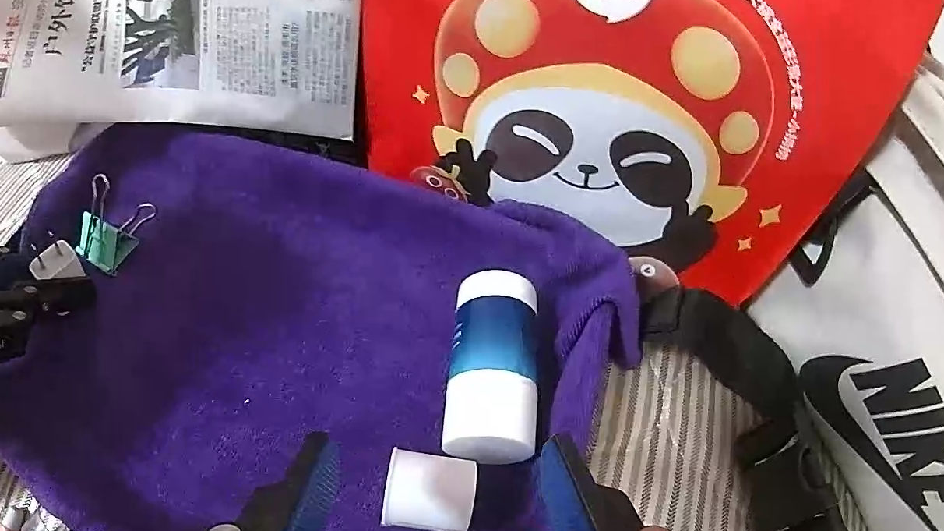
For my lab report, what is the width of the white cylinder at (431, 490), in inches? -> 1.2
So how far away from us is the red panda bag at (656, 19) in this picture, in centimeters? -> 13.7
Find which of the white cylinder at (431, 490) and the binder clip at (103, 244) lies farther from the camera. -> binder clip
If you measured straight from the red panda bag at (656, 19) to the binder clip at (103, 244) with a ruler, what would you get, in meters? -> 0.293
